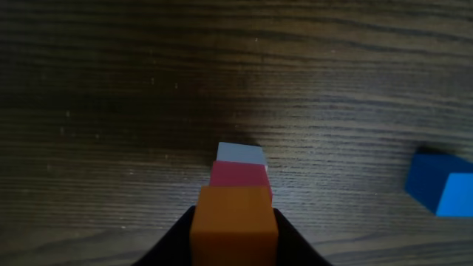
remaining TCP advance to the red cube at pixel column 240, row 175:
1.8 cm
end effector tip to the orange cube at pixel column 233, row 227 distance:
2.3 cm
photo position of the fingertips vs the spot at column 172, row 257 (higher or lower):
higher
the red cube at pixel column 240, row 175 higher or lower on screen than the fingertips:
higher
